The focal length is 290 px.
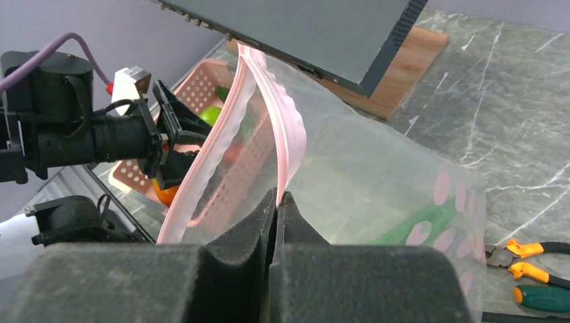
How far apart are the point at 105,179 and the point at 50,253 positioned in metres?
0.67

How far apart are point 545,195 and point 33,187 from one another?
3.001 ft

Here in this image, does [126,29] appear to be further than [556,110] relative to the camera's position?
Yes

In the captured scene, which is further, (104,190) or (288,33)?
(104,190)

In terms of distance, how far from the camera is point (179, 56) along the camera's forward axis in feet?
2.37

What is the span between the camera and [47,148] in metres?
0.29

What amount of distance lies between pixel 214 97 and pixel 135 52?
211mm

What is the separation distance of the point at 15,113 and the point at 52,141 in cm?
3.9

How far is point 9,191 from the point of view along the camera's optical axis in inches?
23.08

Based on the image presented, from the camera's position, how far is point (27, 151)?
0.28 m

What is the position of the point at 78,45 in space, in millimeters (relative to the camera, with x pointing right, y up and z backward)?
(-408, 221, -557)

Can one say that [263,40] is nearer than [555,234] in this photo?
Yes

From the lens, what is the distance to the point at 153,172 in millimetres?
372

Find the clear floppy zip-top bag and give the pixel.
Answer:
[376,182]

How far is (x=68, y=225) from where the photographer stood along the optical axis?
0.37m

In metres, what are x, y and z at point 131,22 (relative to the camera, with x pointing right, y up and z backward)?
(-0.335, 0.290, -0.609)

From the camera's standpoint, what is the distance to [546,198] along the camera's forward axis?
38.0cm

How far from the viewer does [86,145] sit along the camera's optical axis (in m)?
0.32
